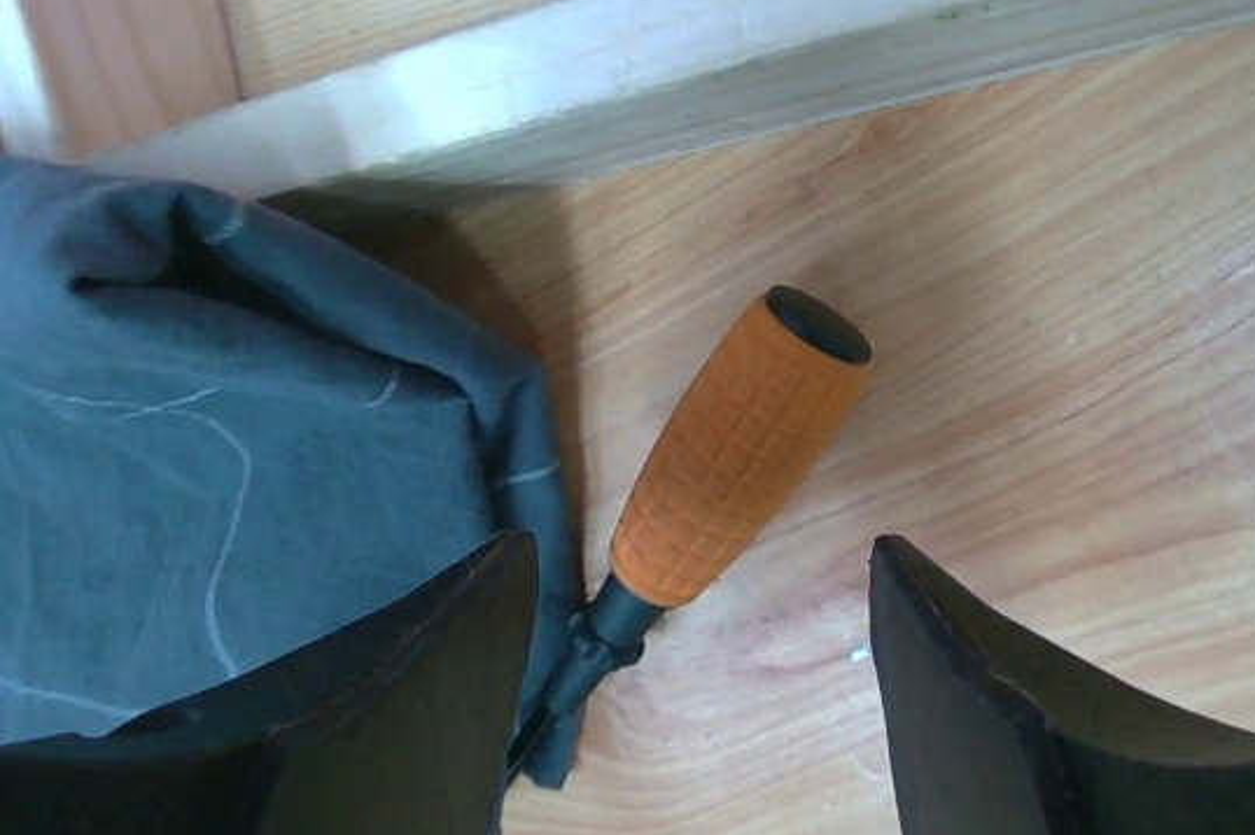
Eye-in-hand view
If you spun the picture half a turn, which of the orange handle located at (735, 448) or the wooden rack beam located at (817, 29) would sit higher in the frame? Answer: the orange handle
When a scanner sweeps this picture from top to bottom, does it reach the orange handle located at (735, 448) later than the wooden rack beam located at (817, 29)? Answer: yes
